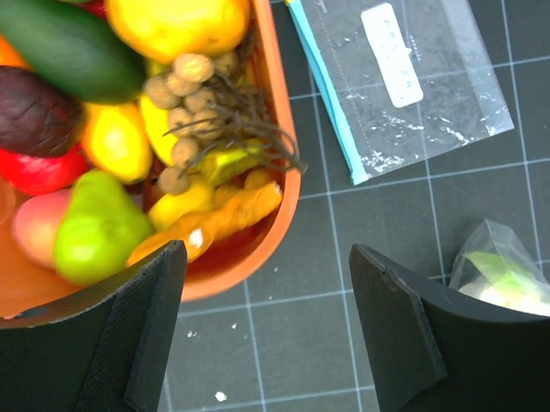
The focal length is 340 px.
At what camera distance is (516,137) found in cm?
35.6

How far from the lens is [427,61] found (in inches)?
14.05

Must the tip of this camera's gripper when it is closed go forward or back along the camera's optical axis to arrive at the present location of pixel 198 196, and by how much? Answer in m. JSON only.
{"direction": "forward", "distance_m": 0.110}

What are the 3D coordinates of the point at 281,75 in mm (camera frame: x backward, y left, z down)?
(-200, -3, -79)

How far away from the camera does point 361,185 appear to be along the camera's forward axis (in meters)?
0.363

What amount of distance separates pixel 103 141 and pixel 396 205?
0.288 meters

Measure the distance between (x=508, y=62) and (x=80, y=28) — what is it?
0.401 meters

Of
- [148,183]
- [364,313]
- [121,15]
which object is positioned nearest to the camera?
[364,313]

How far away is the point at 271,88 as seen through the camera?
19.8 cm

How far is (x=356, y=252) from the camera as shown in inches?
5.45

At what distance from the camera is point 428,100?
1.173 feet

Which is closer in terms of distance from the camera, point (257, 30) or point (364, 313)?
point (364, 313)

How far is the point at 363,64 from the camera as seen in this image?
358 millimetres

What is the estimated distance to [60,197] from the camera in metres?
0.289

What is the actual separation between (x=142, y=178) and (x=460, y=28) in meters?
0.360

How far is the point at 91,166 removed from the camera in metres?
0.288

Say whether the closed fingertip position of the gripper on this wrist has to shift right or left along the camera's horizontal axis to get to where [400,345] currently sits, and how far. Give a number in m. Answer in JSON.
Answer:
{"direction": "right", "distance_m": 0.038}

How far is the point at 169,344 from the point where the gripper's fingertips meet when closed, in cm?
5.5

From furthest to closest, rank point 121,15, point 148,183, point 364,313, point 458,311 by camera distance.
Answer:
point 148,183
point 121,15
point 364,313
point 458,311

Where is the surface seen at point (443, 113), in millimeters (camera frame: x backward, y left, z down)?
(-357, -179, -100)

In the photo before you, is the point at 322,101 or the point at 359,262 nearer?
the point at 359,262

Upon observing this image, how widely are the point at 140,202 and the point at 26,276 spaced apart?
0.110m

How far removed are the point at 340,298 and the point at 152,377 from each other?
0.284 meters

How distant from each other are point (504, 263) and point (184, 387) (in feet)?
1.170

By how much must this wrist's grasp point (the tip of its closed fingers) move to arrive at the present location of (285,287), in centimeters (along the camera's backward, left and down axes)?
(-21.7, -1.4, 6.8)

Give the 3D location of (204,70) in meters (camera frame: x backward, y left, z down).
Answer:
(-0.210, 0.044, -0.086)

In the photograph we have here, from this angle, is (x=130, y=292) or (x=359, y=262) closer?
(x=130, y=292)
